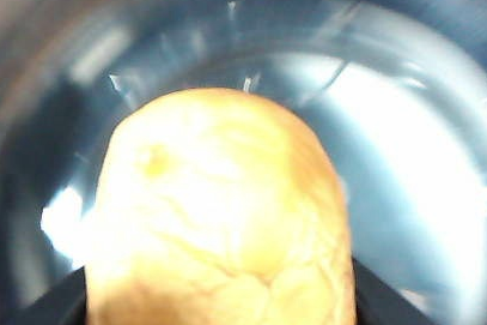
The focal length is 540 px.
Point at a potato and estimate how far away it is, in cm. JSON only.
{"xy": [218, 256], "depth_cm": 8.2}
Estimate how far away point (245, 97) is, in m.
0.10
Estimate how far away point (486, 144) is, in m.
0.17
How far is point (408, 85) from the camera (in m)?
0.17
